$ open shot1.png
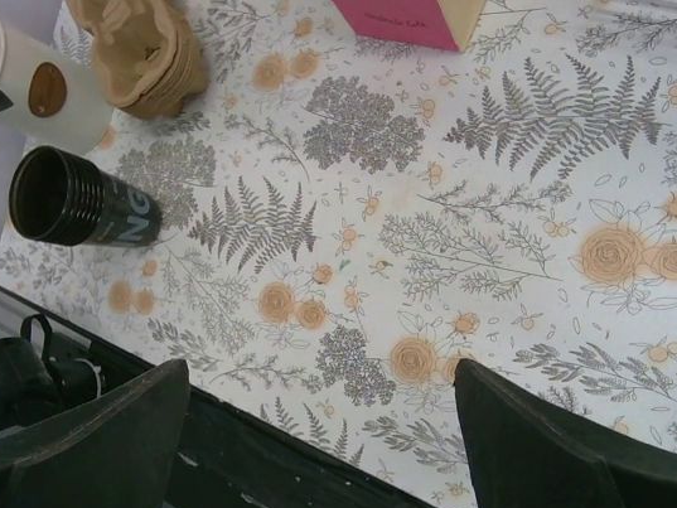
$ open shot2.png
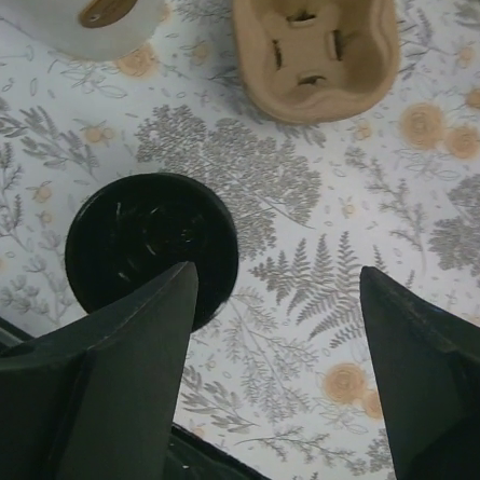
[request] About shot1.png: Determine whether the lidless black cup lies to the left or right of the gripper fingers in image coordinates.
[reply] left
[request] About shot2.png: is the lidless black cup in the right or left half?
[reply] left
